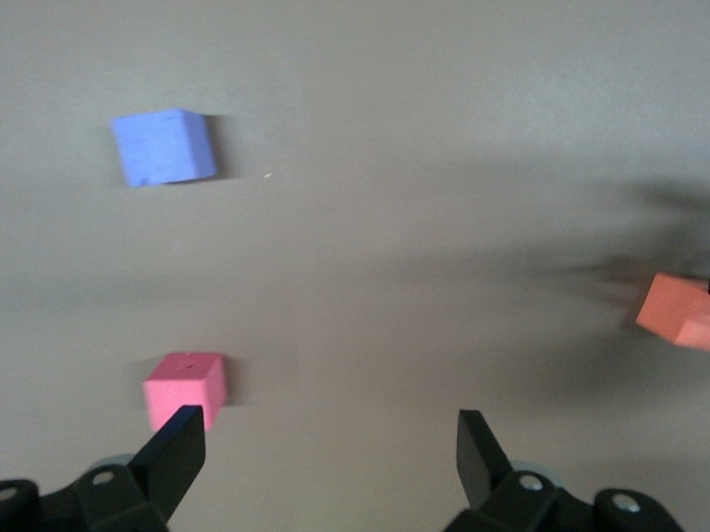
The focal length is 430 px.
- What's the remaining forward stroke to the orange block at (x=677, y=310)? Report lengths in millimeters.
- Roughly 276 millimeters ahead of the tips.
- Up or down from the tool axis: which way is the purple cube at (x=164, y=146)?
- For pointing at the purple cube at (x=164, y=146), the required vertical shift in the gripper's frame is up.
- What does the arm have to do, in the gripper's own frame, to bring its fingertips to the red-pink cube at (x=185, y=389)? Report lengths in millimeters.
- Go 164 millimeters left, 81 millimeters down and 261 millimeters forward.
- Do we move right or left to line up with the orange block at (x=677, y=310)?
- I'm going with right.
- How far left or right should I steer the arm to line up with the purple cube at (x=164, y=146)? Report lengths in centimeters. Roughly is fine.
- 16 centimeters left.
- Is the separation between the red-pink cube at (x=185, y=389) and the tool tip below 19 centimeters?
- no
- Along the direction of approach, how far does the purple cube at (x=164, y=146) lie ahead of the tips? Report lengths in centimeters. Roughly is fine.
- Still 22 centimeters.
